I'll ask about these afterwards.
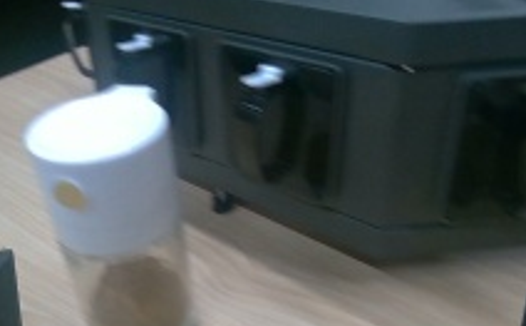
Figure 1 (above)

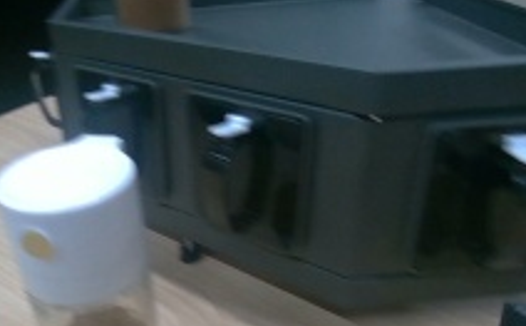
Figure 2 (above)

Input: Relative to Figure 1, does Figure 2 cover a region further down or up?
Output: up
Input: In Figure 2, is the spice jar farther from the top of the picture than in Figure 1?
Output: yes
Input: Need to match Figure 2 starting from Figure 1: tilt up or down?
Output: up
